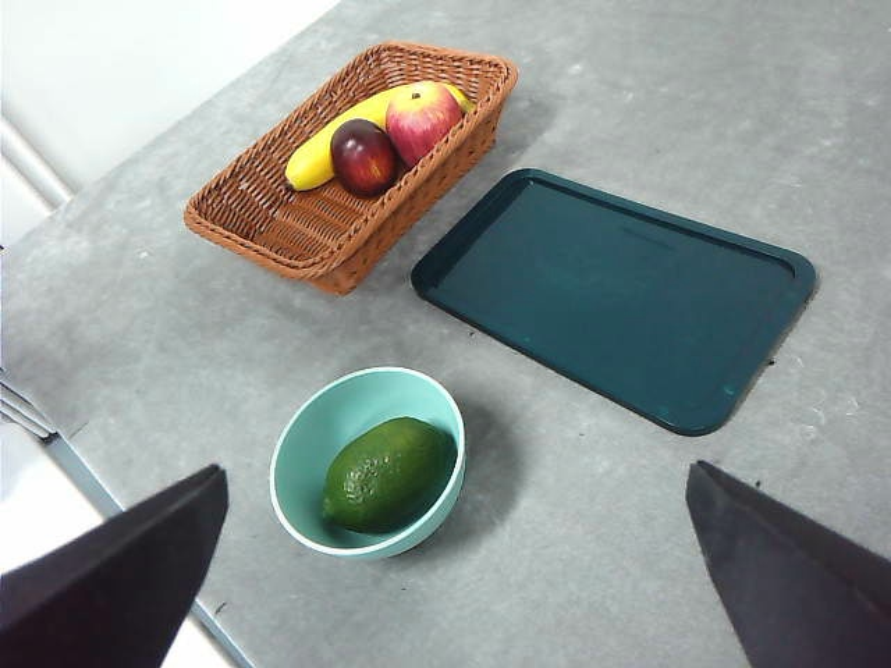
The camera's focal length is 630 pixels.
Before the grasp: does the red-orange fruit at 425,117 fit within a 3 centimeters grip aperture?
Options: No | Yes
No

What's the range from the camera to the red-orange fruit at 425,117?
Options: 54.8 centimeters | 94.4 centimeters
54.8 centimeters

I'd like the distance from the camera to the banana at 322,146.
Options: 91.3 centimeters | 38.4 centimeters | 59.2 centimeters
59.2 centimeters

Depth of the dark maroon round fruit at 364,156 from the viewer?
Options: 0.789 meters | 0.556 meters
0.556 meters

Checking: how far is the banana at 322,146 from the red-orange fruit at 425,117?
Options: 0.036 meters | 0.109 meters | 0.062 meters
0.109 meters

